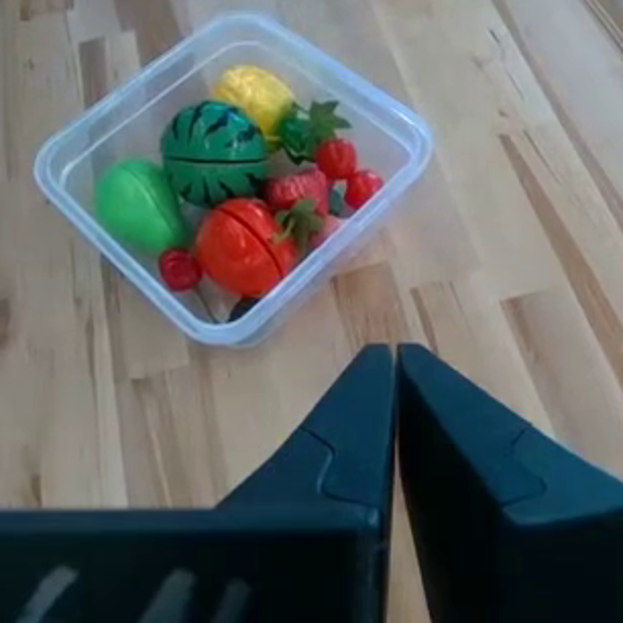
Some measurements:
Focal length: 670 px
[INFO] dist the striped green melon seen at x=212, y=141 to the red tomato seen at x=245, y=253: 2.6 in
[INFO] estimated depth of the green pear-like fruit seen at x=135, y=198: 14.7 in
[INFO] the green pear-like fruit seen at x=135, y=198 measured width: 1.8 in
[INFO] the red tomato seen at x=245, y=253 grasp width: 2.1 in
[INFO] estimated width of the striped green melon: 2.3 in
